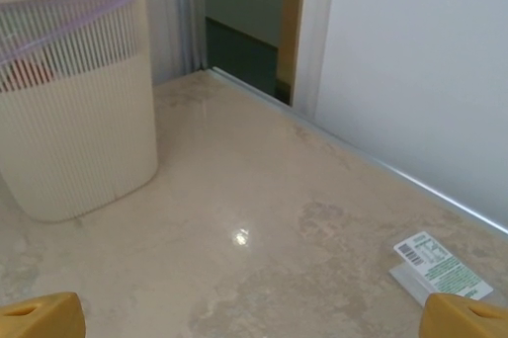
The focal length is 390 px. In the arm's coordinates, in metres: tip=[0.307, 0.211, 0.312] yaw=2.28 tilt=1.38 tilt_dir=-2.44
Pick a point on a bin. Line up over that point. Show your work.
Bin: at (63, 115)
Going straight down, the gripper lands: below the image
Error right in the image ≈ -0.200 m
Error up in the image ≈ 0.318 m
Image right, in the arm's axes = (cos(yaw), sin(yaw)) = (cos(2.28), sin(2.28)) = (-0.651, 0.759)
Image up, in the arm's axes = (-sin(yaw), cos(yaw)) = (-0.759, -0.651)
Move = error right × image right + error up × image up = -0.200 × (-0.651, 0.759) + 0.318 × (-0.759, -0.651) = (-0.111, -0.359) m
New position = tip + move = (0.307, 0.211) + (-0.111, -0.359) = (0.196, -0.148) m
Length of the move = √((-0.111)² + (-0.359)²) = 0.376 m
Already lined up (within 0.02 m)? 0.376 ≥ 0.02, so no
